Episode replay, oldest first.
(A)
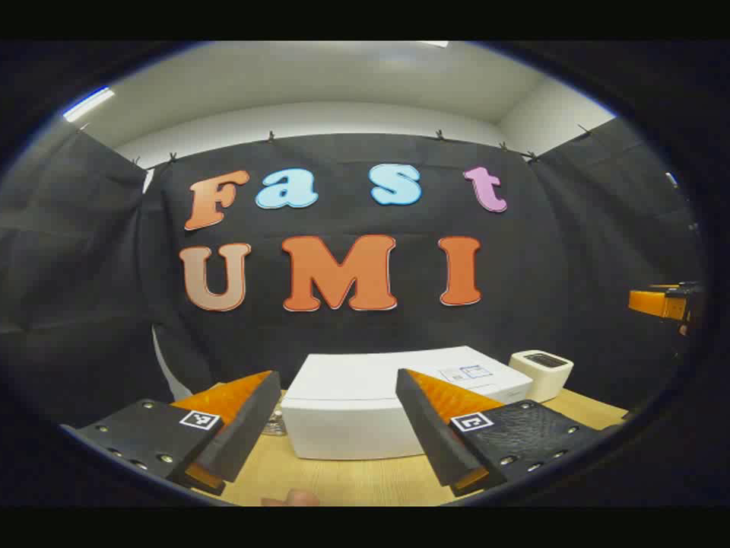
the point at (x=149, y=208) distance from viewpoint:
827 millimetres
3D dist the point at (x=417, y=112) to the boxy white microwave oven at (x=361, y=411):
1772 millimetres
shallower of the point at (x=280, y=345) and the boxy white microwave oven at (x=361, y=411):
the boxy white microwave oven at (x=361, y=411)
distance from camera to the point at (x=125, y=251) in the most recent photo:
687 millimetres
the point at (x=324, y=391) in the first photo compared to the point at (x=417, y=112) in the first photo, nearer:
the point at (x=324, y=391) in the first photo
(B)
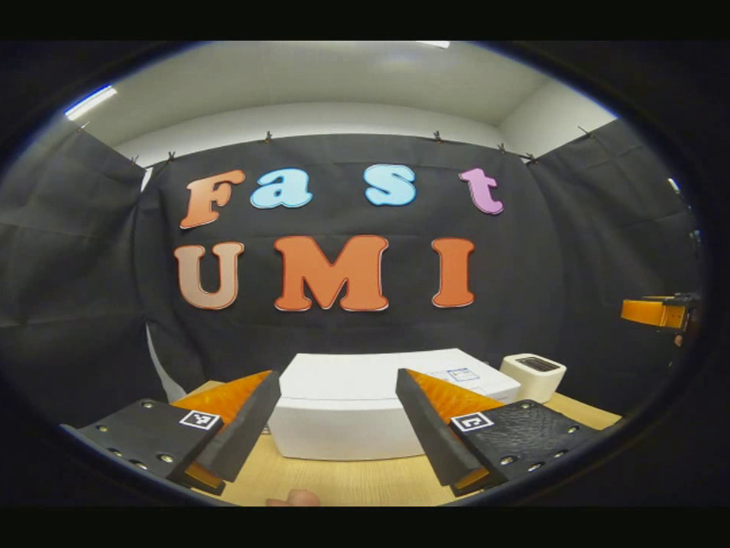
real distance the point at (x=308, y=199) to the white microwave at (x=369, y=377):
736 millimetres
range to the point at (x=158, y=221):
863 millimetres
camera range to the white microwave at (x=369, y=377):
486 millimetres
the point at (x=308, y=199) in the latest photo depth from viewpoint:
879 millimetres
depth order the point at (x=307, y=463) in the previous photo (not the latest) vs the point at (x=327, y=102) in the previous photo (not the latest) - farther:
the point at (x=327, y=102) in the previous photo (not the latest)
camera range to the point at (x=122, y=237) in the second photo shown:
695 millimetres
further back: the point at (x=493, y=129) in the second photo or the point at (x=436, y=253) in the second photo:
the point at (x=493, y=129) in the second photo
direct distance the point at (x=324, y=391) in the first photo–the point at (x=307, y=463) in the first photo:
230 millimetres
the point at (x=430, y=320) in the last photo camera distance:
854 millimetres
